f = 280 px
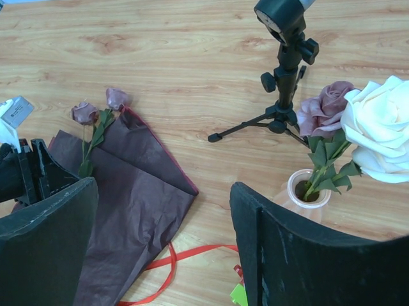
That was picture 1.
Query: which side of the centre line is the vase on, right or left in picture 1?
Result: right
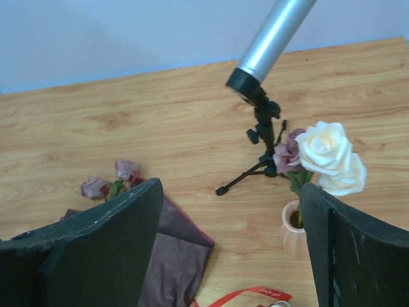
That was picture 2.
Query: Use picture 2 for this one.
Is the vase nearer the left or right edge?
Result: right
